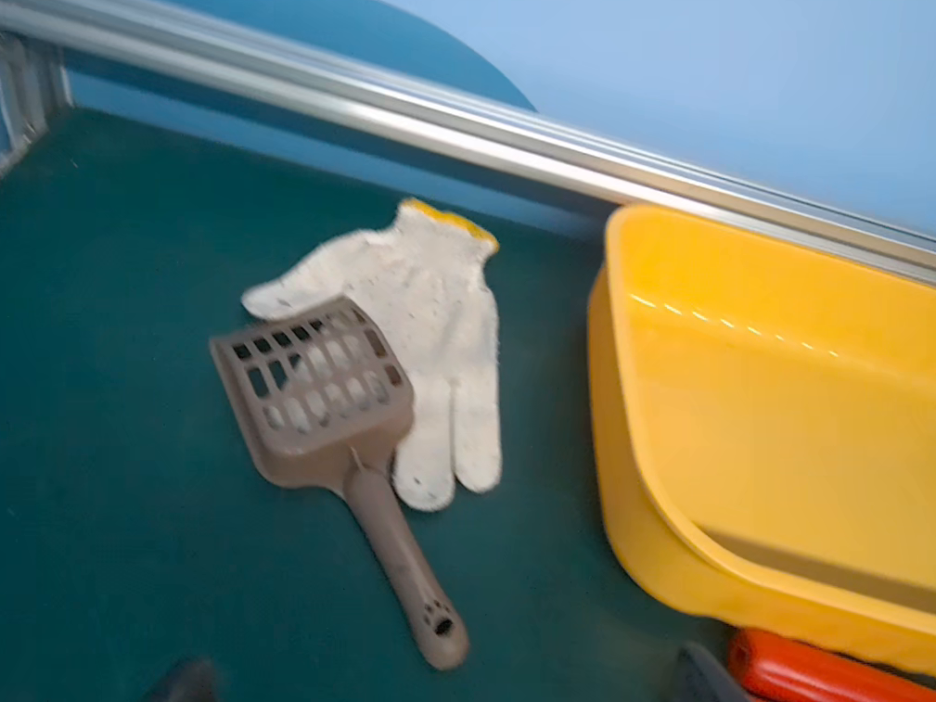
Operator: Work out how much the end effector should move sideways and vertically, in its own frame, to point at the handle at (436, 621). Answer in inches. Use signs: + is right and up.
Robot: [-0.1, -5.4]
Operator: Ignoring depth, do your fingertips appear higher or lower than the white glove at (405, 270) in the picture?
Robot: Lower
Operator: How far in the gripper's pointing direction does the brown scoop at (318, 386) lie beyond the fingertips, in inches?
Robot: 7.6
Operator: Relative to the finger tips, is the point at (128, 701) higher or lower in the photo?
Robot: Lower
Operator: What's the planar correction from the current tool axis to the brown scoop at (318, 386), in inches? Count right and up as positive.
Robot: [-2.3, -3.2]
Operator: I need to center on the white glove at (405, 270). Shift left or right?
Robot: left
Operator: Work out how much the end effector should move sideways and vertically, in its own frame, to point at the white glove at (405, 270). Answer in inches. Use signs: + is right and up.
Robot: [-0.9, -2.8]
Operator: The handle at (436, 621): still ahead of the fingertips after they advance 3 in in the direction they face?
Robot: Yes
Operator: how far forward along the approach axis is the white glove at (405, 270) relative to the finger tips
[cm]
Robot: 30.1
